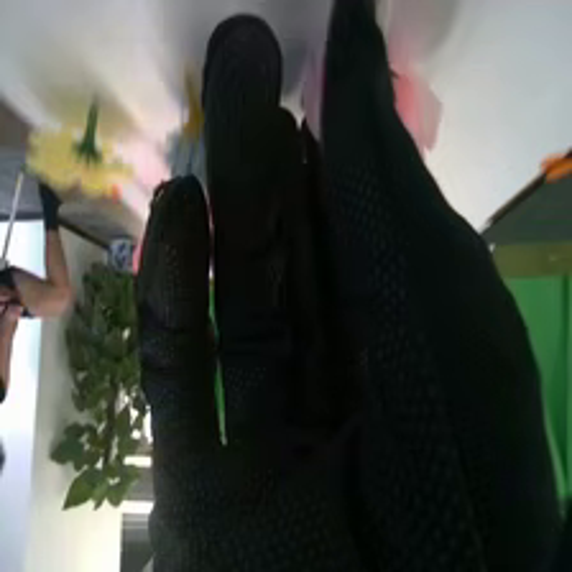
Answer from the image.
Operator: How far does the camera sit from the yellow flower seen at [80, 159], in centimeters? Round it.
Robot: Approximately 13 centimeters
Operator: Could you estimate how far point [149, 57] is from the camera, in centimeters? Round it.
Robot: Approximately 12 centimeters
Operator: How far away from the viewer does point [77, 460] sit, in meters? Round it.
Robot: Approximately 2.50 meters
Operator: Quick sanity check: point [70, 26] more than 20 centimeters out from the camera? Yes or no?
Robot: No
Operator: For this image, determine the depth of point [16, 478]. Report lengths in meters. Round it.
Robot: Approximately 2.21 meters
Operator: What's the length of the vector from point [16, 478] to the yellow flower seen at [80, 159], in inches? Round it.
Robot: Approximately 119 inches
